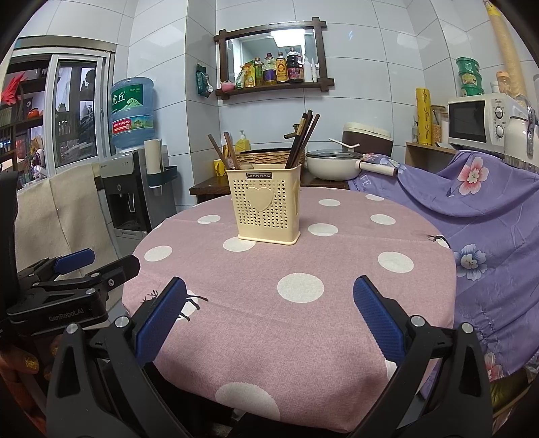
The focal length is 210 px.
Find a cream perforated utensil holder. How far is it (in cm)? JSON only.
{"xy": [264, 192], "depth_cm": 39.8}
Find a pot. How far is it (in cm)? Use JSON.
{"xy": [330, 164], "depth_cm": 87.8}
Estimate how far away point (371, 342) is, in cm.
18.8
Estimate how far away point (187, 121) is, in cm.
97.4
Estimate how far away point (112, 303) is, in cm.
91.5
